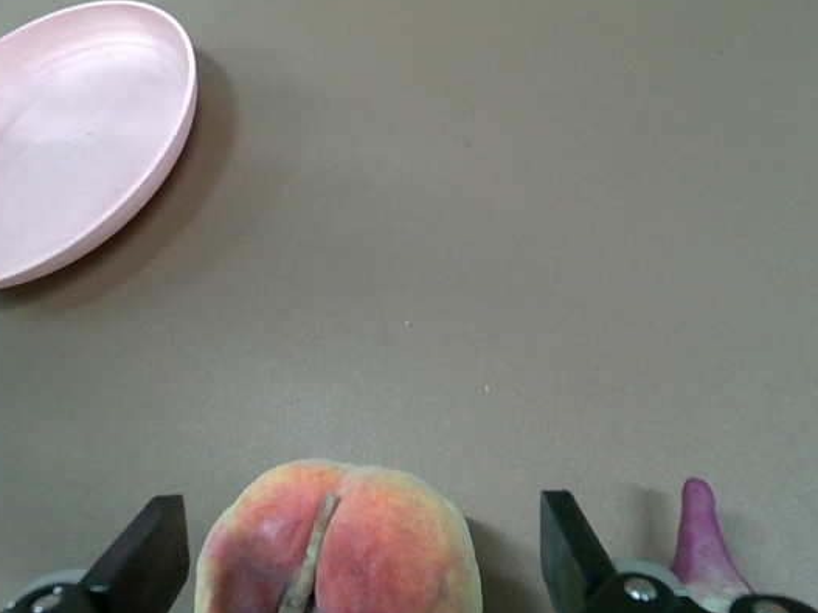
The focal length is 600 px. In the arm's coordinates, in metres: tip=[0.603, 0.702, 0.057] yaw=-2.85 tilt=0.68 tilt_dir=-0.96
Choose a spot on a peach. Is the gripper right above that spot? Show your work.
Peach: at (340, 564)
Spot straight below the gripper: (364, 505)
Gap right in the picture ≈ -0.004 m
Gap up in the picture ≈ -0.016 m
Picture right, in the arm's axes = (cos(yaw), sin(yaw)) = (cos(-2.85), sin(-2.85)) = (-0.958, -0.287)
Picture up, in the arm's axes = (-sin(yaw), cos(yaw)) = (0.287, -0.958)
Move = gap right × picture right + gap up × picture up = -0.004 × (-0.958, -0.287) + (-0.016) × (0.287, -0.958) = (-0.001, 0.016) m
New position = tip + move = (0.603, 0.702) + (-0.001, 0.016) = (0.602, 0.718) m
Distance to move = √((-0.001)² + 0.016²) = 0.016 m
Lined up (within 0.02 m)? 0.016 < 0.02, so yes
